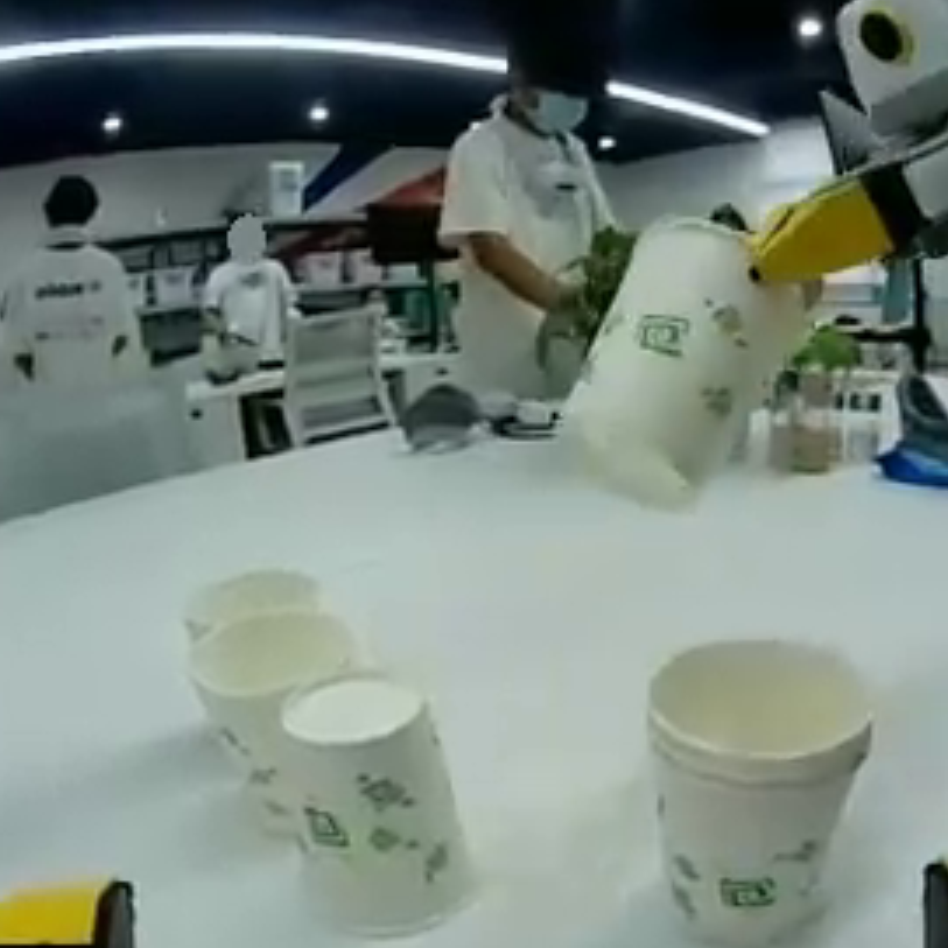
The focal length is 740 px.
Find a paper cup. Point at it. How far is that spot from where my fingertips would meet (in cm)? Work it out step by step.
Where the fingertips would meet: pixel (509, 821), depth ≈ 12.4 cm
Paper cup: pixel (690, 344), depth ≈ 22.5 cm
Ahead = object depth - fingertip depth = 22.5 - 12.4 = 10.1 cm
Right of the fingertips ≈ 5.5 cm
Down from the fingertips ≈ -11.1 cm
Distance = √(ahead² + right² + down²) = √(10.1² + 5.5² + (-11.1)²) = 16.0 cm
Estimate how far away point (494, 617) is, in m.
0.52
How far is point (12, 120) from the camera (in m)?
3.39
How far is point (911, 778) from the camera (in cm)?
30.2
